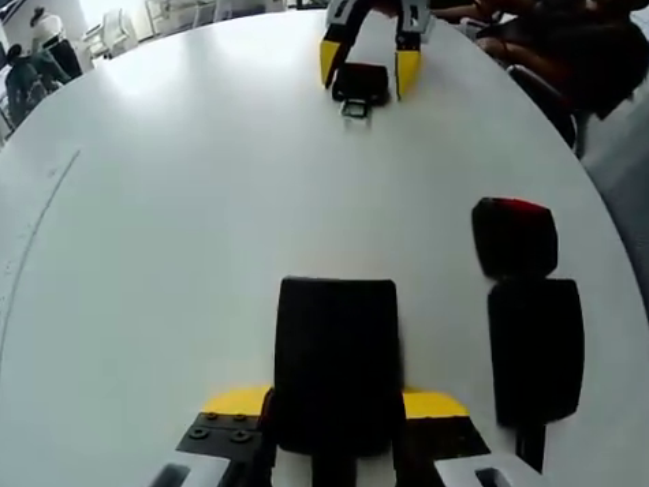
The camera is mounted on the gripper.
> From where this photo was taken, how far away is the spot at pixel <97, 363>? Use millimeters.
About 126 millimeters
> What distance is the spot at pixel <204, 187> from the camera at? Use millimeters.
About 193 millimeters
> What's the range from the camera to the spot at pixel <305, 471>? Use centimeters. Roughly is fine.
About 10 centimeters
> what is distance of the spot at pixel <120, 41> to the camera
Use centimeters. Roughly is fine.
About 240 centimeters
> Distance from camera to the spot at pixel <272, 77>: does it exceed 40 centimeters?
No
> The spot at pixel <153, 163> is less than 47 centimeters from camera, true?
Yes
